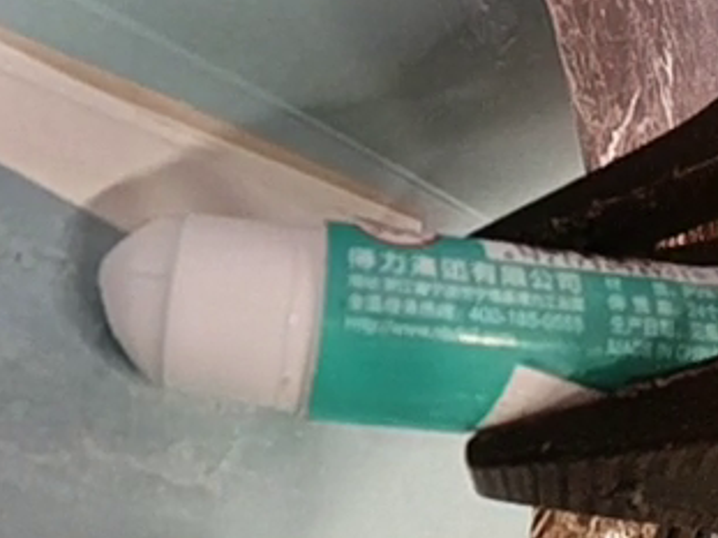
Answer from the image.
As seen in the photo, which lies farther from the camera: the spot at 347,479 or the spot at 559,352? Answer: spot at 347,479
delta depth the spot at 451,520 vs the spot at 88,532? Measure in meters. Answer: 0.058
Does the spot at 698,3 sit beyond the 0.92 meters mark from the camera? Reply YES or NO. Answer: NO
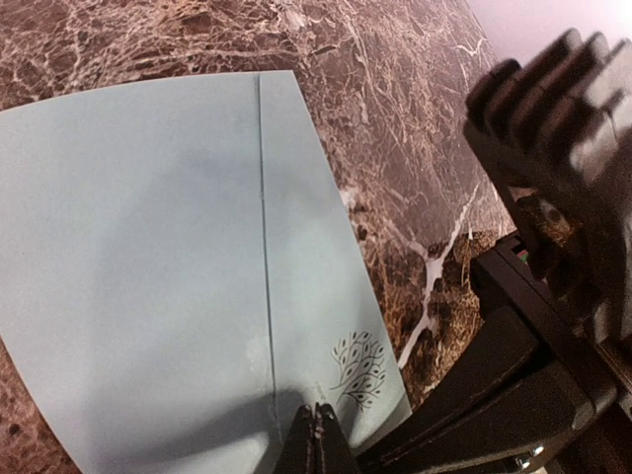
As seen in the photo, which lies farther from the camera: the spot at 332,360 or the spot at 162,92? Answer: spot at 332,360
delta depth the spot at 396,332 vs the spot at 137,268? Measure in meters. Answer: 0.059
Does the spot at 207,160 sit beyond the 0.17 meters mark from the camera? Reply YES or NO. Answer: NO
